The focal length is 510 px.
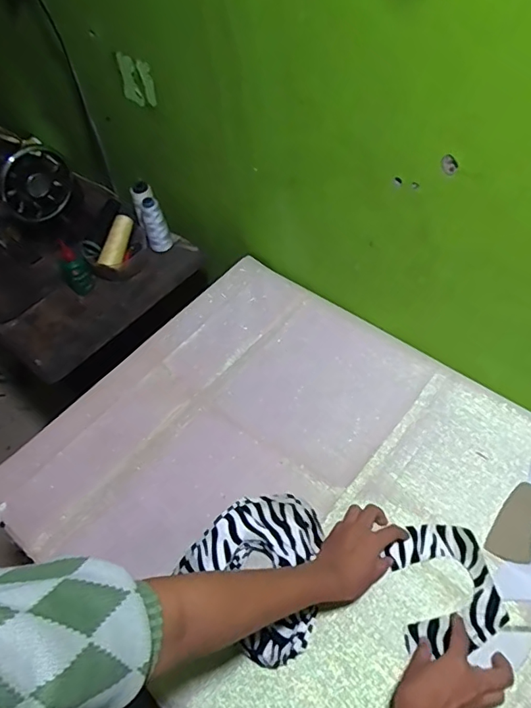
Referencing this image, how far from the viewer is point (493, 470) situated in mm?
716

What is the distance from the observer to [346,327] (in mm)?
897

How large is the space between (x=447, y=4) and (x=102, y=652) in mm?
594

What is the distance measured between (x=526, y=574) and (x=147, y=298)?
0.756 metres

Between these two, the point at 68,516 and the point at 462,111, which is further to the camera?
the point at 68,516

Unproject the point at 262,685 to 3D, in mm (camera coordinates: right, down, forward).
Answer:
(-3, 378, 596)

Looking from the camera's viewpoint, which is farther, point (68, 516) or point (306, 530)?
point (68, 516)

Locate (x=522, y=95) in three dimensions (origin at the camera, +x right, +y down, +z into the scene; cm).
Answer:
(24.9, -25.1, 49.4)

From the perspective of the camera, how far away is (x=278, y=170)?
835mm

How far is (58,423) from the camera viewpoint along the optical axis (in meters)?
0.824

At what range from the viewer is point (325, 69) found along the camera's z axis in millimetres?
640

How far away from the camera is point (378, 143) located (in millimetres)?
650

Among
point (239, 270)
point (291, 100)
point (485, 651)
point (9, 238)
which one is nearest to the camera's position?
point (485, 651)

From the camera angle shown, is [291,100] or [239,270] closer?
[291,100]

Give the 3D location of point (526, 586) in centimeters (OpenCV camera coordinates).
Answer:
(31.2, 27.8, 62.3)

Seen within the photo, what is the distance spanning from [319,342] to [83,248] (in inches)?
19.54

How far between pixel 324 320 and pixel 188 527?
0.414 m

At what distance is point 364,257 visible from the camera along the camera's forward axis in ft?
2.633

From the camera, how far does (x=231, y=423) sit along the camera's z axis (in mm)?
801

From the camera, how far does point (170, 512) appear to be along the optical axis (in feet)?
2.336

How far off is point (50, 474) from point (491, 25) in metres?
0.783

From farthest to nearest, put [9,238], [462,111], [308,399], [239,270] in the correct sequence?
1. [9,238]
2. [239,270]
3. [308,399]
4. [462,111]

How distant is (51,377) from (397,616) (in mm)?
683
